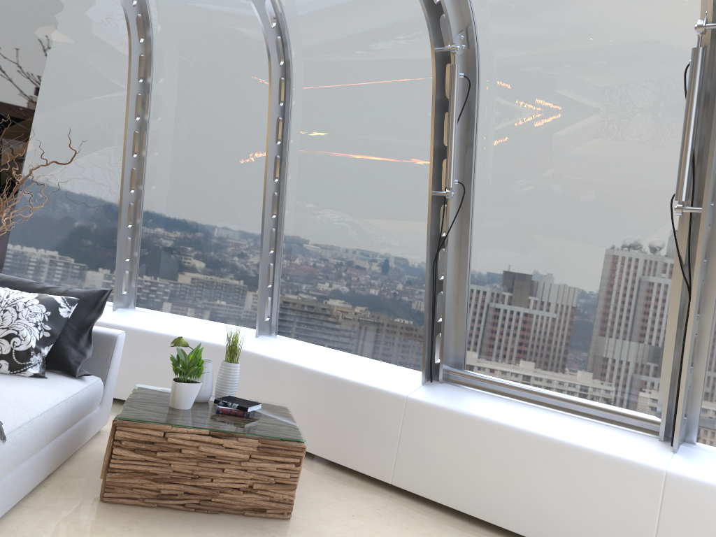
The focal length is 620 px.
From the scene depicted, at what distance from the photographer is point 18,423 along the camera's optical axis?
106 inches

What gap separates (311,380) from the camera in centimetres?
448

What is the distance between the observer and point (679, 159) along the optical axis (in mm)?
3114

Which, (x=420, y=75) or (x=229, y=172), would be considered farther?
(x=229, y=172)

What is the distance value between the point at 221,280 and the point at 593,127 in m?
3.24

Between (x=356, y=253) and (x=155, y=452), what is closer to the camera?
(x=155, y=452)

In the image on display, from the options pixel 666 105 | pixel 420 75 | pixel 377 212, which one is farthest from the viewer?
pixel 377 212

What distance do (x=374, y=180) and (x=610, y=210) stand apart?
1.68 metres

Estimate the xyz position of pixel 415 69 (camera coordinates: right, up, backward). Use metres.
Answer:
(0.39, 1.35, -4.21)

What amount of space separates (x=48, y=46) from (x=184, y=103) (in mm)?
1184

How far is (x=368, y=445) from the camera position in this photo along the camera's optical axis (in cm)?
414

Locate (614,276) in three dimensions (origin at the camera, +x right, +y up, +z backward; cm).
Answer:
(152, -5, -366)

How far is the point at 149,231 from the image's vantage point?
5.32 m

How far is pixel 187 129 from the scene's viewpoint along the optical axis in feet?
16.7

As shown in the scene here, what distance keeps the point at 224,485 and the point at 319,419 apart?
4.30 feet

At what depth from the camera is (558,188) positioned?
3776 millimetres

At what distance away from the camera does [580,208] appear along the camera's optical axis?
146 inches

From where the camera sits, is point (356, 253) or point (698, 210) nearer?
point (698, 210)

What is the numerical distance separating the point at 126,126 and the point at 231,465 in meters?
2.93

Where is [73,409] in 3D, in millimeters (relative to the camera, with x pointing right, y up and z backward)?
(-1534, -761, -3347)

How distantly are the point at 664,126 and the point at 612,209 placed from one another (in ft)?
1.72

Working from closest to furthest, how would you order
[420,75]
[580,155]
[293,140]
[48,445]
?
[48,445]
[580,155]
[420,75]
[293,140]

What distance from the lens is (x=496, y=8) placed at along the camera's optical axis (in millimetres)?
3691
